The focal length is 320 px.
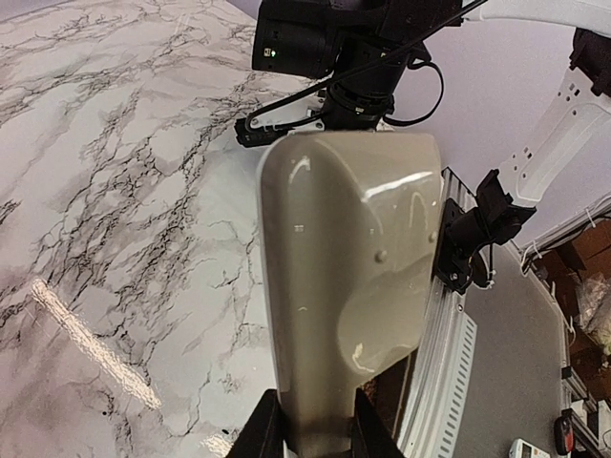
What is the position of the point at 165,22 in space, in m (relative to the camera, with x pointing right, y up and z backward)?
(-0.237, 0.347, -0.409)

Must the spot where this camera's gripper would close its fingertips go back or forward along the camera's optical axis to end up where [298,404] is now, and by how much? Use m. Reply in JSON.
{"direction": "back", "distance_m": 0.021}

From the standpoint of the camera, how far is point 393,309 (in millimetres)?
71

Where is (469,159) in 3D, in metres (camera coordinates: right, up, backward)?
(0.332, 0.160, -0.611)

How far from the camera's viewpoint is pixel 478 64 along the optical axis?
1.580 ft

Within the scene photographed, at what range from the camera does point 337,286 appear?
62 millimetres

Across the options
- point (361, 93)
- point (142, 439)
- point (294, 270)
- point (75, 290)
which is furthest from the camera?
point (361, 93)

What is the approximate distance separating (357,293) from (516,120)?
0.64 metres

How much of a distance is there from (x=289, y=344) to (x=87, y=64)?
425mm

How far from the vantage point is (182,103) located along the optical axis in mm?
345

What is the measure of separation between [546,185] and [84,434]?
0.54 m

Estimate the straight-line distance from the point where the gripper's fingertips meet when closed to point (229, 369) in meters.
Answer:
0.17

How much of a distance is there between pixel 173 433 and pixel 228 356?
0.254 ft

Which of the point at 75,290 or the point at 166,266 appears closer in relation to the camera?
the point at 75,290

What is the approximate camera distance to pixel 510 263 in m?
0.60

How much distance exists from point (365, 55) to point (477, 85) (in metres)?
0.42

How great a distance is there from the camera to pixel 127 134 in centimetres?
28.5

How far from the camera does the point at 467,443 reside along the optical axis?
1.028ft

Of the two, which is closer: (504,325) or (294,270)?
(294,270)

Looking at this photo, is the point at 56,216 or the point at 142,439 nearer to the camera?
the point at 142,439

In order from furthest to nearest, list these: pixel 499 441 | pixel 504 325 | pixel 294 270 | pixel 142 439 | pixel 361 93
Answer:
pixel 504 325, pixel 499 441, pixel 361 93, pixel 142 439, pixel 294 270

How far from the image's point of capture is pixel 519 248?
0.67 m

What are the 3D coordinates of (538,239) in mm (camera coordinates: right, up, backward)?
(538, -7, -634)

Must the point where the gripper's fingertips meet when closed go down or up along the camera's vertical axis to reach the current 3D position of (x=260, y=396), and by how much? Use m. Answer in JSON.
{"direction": "down", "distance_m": 0.076}

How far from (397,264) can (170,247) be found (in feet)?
0.78

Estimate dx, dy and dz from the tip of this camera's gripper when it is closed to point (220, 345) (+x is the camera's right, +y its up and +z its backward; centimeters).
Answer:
(-7.4, -3.5, -14.8)

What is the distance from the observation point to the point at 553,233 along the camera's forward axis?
0.60 m
